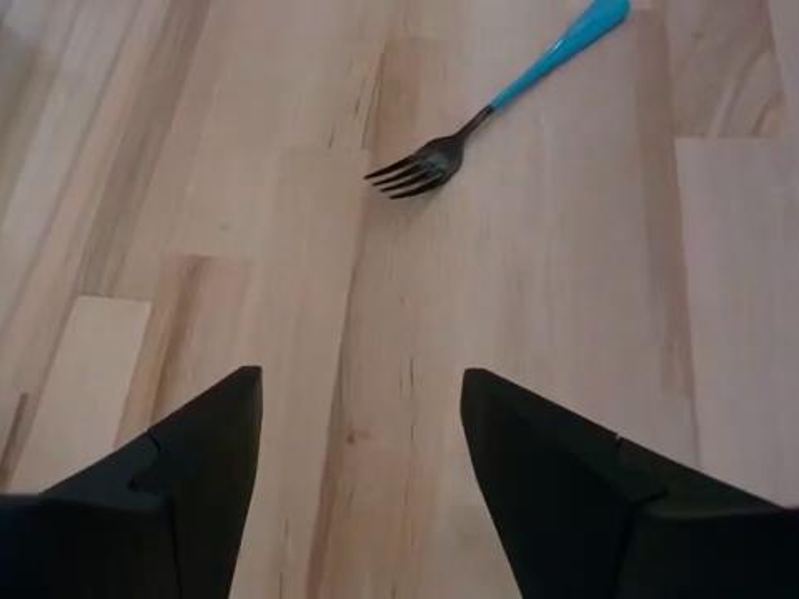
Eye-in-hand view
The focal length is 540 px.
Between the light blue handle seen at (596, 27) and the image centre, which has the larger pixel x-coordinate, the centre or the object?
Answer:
The object
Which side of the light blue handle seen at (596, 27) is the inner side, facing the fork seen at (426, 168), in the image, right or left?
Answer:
Left
